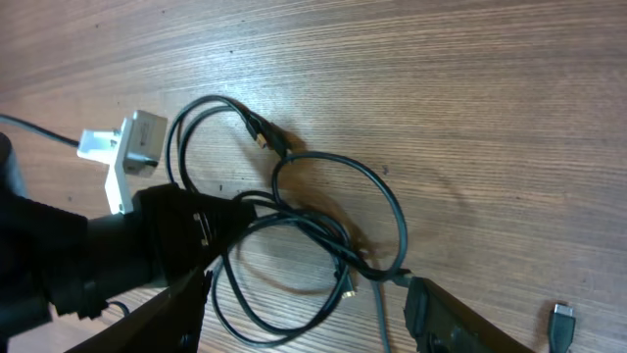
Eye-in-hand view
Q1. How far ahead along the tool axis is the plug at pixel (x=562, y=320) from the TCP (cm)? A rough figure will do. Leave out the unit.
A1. 10

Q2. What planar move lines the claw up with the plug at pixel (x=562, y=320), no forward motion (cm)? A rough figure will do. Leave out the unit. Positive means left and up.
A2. (-19, -13)

